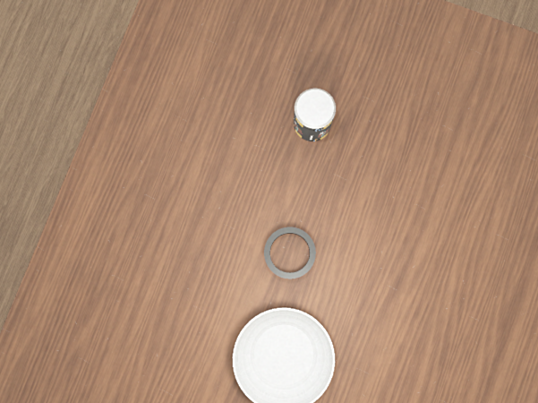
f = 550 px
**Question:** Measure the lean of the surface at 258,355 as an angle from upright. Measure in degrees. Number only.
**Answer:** 87

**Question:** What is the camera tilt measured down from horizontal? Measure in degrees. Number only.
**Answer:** 83

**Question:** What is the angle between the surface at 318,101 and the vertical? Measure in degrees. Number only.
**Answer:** 90

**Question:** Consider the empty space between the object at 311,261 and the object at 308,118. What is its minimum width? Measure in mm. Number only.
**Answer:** 174

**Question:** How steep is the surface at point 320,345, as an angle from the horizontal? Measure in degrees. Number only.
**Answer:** 47

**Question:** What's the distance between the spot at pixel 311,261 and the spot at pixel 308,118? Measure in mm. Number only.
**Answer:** 268

